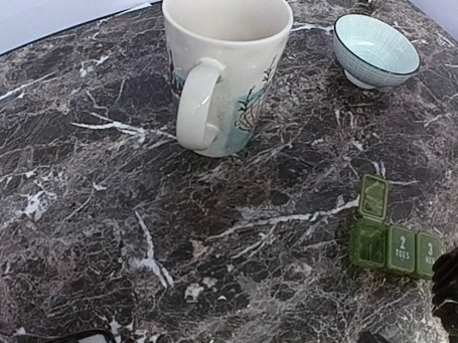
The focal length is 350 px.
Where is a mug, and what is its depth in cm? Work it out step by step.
Pixel: (229, 25)
Edges: (170, 71), (279, 59)
Apparent size = √((279 - 170)² + (71 - 59)²) = 110 px
True size ≈ 7.9 cm
Depth = focal length · true size / apparent size = 350 · 7.9 / 110 = 25.1 cm
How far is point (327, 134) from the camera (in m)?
0.347
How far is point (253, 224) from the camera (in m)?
0.289
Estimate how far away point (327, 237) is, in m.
0.287
